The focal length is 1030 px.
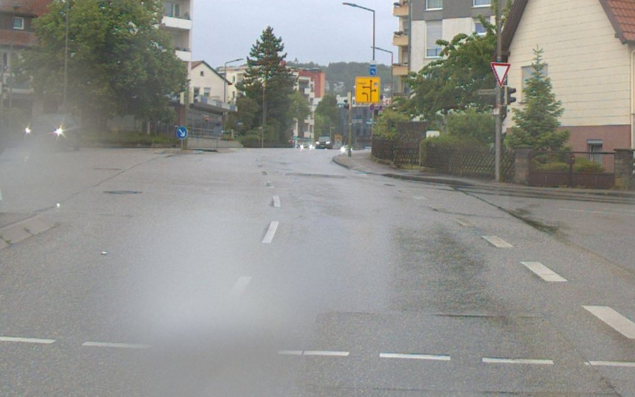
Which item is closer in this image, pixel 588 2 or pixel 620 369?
pixel 620 369

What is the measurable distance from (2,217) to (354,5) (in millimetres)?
48733

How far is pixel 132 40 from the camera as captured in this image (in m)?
73.6

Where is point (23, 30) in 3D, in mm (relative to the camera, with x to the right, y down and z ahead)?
(-22098, -12163, 80488)

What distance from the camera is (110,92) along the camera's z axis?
73.0 metres

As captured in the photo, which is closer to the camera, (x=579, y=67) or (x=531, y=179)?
(x=531, y=179)

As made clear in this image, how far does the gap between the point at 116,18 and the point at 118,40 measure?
1.67 metres

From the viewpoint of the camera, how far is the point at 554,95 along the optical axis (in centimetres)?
3550

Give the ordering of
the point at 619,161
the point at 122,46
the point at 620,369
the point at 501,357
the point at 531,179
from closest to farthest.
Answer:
the point at 620,369 < the point at 501,357 < the point at 619,161 < the point at 531,179 < the point at 122,46

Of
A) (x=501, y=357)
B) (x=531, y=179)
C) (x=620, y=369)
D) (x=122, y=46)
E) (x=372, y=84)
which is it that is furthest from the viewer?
(x=122, y=46)

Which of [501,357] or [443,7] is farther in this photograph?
[443,7]

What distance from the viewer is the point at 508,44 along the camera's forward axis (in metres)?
38.1

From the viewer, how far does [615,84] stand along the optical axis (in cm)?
3240

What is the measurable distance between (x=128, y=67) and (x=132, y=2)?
438cm

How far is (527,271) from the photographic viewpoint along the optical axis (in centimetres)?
1131

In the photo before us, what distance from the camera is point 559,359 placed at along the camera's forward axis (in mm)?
6995

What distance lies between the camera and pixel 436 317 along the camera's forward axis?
859 cm

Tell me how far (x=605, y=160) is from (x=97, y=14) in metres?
45.6

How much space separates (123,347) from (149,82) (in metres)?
71.1

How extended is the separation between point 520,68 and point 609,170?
6350 millimetres

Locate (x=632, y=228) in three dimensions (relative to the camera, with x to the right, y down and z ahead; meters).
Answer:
(5.18, 0.48, 16.57)

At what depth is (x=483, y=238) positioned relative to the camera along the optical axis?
48.0ft

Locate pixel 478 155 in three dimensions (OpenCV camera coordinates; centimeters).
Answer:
(513, -130, 3244)
